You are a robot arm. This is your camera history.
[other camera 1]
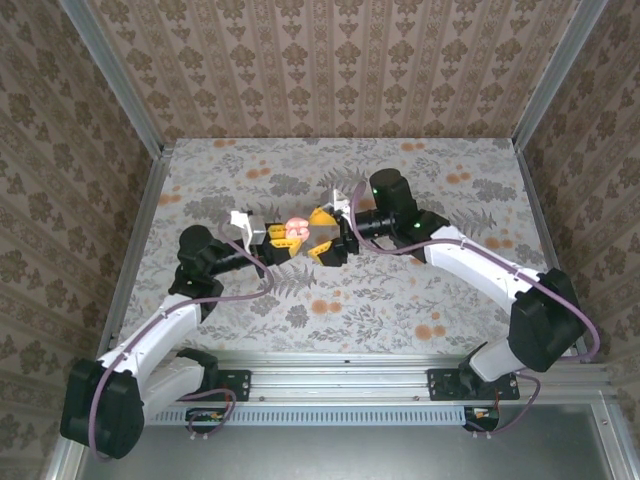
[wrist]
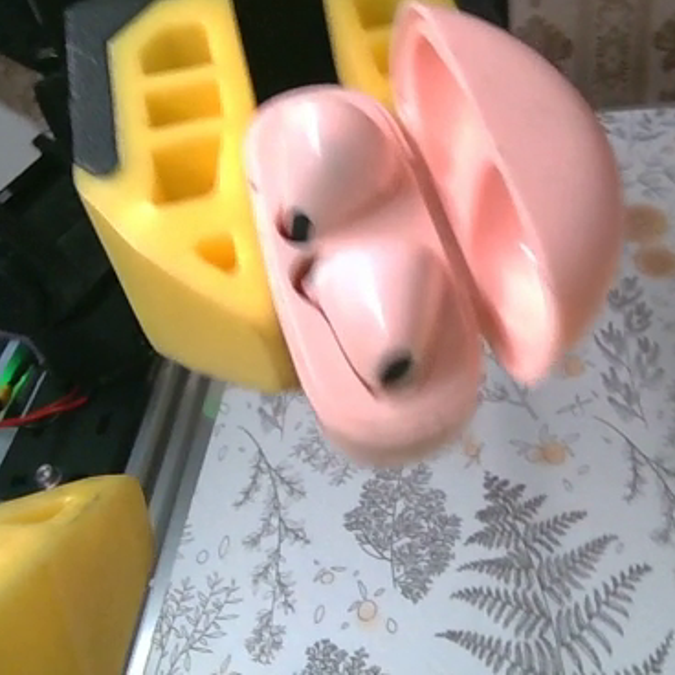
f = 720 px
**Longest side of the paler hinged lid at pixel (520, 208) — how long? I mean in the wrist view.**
~3.7 cm

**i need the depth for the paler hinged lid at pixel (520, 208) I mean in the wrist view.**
~6.8 cm

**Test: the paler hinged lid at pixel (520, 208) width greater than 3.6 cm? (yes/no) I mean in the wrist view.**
no

